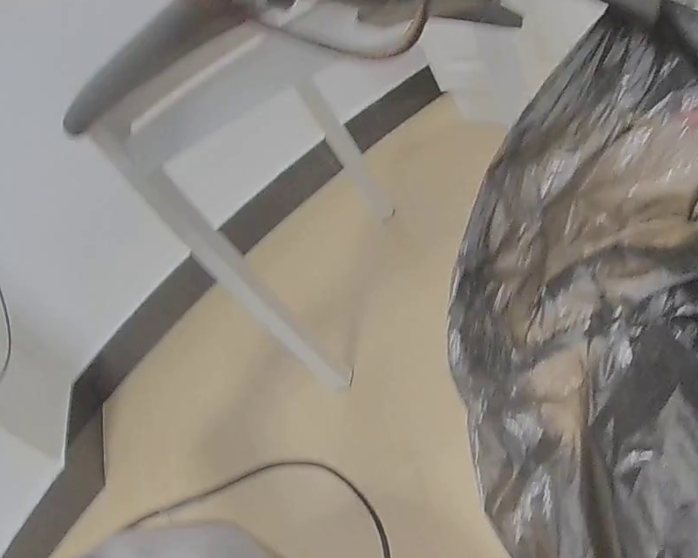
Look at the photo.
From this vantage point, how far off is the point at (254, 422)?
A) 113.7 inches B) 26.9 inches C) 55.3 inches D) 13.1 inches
B

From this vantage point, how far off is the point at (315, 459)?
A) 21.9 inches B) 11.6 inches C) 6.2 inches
A

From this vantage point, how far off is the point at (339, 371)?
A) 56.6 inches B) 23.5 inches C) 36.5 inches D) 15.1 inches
B

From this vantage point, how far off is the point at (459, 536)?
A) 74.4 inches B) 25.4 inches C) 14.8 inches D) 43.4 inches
C

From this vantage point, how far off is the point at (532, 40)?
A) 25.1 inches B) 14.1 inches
A

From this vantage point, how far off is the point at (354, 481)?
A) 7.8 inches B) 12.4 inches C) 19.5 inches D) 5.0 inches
C

